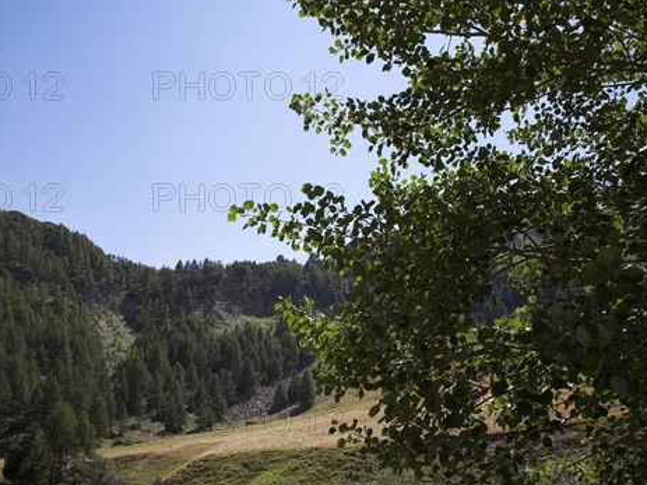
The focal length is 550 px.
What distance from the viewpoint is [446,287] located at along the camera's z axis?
411 centimetres

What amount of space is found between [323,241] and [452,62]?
2.01 m

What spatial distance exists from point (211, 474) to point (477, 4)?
77.8 metres

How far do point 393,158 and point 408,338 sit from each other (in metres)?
2.12

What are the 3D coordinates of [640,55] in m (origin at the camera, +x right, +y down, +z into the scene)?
(2.87, -1.70, 5.15)

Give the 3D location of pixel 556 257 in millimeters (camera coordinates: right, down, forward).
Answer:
(1984, 130, 4812)

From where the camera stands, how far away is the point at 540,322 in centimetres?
304

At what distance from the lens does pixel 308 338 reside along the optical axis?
484 cm

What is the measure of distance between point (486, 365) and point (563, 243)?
1276 millimetres

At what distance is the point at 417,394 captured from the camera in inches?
154

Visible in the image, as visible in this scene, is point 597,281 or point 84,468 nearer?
point 597,281

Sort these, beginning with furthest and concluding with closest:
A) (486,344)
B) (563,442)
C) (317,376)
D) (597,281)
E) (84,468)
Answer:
(84,468) → (563,442) → (317,376) → (486,344) → (597,281)

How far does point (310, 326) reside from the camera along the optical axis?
483cm

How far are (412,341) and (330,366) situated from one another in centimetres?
98

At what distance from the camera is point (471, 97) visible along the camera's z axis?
475 cm

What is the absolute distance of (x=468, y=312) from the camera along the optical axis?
13.5 feet

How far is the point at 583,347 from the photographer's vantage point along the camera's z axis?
2333mm

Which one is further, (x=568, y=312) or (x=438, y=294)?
(x=438, y=294)

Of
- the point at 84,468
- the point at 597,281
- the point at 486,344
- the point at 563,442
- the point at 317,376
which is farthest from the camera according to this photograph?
the point at 84,468

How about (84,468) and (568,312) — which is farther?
(84,468)

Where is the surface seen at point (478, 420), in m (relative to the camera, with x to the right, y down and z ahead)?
(1.06, 1.21, 3.84)

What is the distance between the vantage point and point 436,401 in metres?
3.32

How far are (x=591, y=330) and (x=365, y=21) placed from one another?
3612mm
